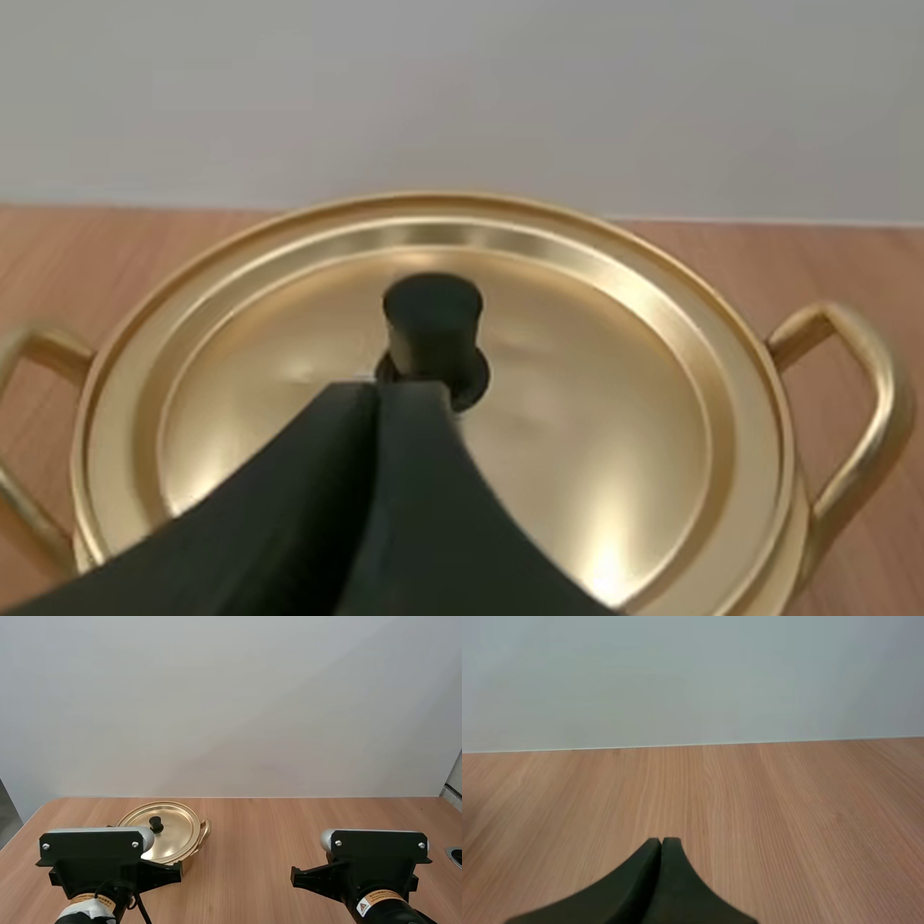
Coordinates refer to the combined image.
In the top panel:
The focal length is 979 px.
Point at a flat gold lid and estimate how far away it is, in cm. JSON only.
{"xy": [624, 441], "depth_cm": 21.8}
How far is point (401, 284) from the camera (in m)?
0.22
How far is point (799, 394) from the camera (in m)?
0.34
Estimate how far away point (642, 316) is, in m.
0.27
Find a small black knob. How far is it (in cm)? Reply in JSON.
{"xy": [436, 324], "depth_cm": 20.8}
